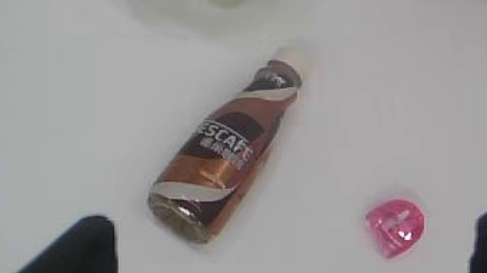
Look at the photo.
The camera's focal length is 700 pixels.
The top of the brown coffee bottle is 5.7 centimeters above the tabletop.
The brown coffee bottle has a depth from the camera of 47.6 centimeters.
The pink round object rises 1.8 centimeters from the tabletop.
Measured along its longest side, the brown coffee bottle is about 16.5 centimeters.
